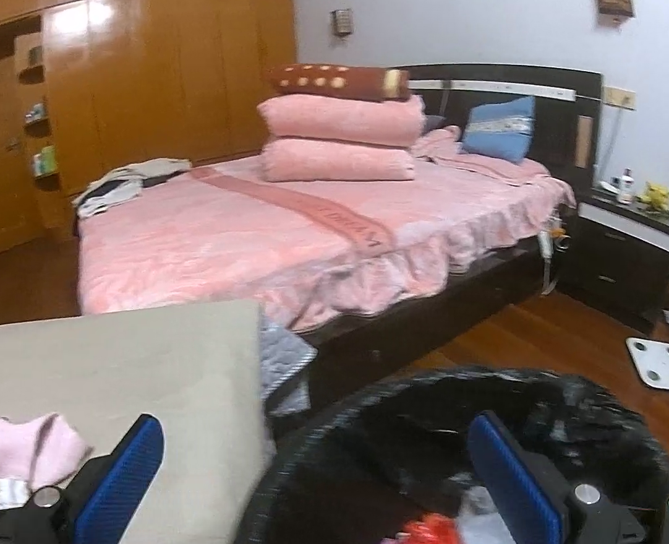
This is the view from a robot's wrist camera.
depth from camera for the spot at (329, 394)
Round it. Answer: 97 centimetres
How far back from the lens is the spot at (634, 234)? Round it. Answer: 115 centimetres
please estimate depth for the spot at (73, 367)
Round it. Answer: 38 centimetres
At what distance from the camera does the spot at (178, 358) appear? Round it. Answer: 40 centimetres
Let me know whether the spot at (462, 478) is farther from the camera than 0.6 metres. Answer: No
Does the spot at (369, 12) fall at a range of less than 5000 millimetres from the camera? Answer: Yes
